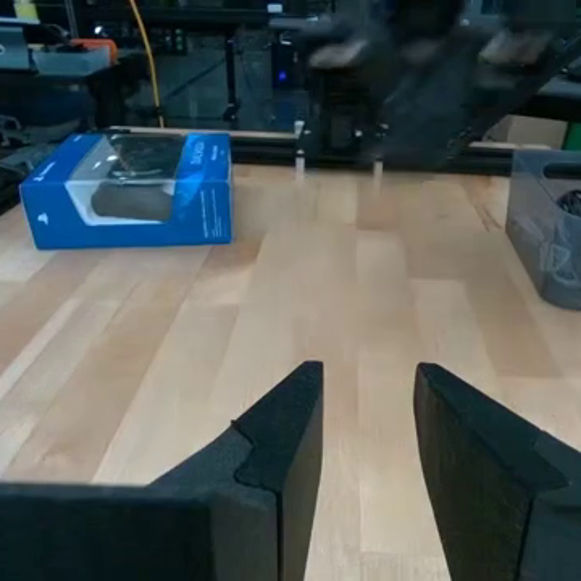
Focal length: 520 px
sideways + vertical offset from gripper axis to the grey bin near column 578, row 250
right: 188 millimeters, down: 51 millimeters
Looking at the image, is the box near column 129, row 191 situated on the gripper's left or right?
left
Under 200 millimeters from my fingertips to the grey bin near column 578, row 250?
no
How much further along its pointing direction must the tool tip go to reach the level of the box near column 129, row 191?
roughly 395 millimeters
